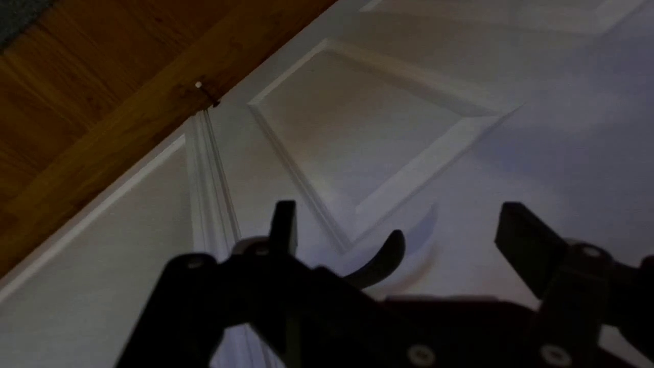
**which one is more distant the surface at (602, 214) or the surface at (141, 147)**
The surface at (141, 147), by depth.

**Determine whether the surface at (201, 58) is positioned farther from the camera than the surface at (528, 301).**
Yes.

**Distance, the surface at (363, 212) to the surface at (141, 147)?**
approx 901 mm

